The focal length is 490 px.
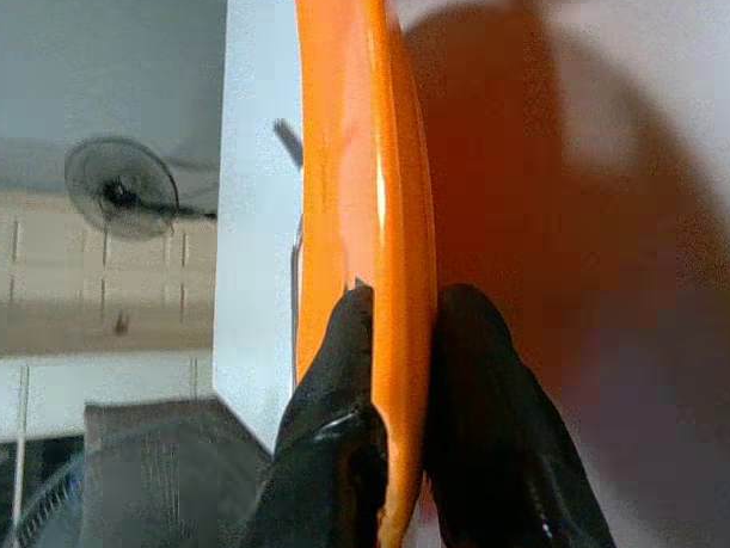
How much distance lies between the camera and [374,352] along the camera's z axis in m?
0.064

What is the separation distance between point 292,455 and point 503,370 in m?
0.030

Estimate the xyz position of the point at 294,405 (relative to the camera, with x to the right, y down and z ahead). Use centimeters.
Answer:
(-1.0, 1.8, 6.6)

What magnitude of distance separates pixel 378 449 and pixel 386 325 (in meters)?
0.015

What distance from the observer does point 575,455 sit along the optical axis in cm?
6.4

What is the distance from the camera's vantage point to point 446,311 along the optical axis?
77 mm

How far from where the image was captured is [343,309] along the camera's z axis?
0.246 ft

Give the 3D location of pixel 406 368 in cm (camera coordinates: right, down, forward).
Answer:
(0.5, 1.2, 6.3)

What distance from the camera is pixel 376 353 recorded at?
64mm

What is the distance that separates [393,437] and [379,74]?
47 millimetres

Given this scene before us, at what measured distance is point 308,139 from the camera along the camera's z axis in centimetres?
14.3

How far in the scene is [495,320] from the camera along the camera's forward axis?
0.255 feet

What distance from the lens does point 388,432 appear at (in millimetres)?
62

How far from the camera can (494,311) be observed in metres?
0.081

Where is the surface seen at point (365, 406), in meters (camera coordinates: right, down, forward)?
(0.000, 0.017, 0.061)
